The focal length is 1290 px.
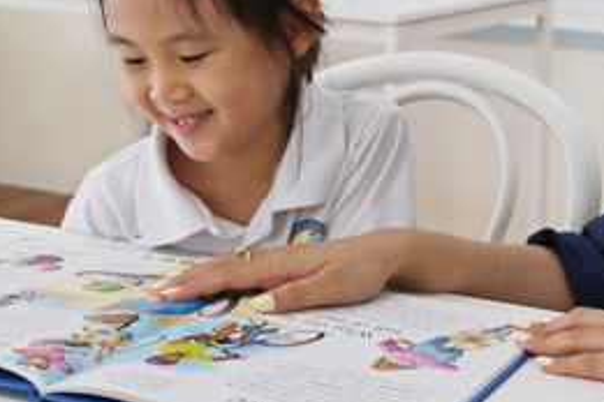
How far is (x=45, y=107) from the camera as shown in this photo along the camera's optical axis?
3700 millimetres

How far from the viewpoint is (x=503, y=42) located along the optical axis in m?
3.01

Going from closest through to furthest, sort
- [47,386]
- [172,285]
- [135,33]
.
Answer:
[47,386] → [172,285] → [135,33]

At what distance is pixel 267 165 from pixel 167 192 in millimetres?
131

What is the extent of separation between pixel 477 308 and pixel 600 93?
2.07m

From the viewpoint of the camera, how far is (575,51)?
2916 mm

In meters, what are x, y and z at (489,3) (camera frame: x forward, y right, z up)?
(2.48, 0.36, 0.39)

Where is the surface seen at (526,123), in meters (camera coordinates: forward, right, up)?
(3.02, 0.53, 0.18)

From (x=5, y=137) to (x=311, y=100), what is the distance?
103 inches

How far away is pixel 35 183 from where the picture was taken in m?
3.77

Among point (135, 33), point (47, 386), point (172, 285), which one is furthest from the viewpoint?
point (135, 33)

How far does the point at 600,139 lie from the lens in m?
2.91

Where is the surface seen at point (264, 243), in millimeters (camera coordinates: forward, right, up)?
(1260, -35, -41)

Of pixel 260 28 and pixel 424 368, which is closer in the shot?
pixel 424 368

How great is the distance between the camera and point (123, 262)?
1036mm

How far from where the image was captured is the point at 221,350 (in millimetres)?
817

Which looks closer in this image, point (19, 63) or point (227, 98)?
point (227, 98)

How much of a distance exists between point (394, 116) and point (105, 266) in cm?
41

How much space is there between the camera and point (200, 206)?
4.01ft

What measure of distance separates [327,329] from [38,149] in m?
2.98

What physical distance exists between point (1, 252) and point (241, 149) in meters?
0.31

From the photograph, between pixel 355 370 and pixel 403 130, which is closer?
pixel 355 370

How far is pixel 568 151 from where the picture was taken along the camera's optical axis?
1.23m
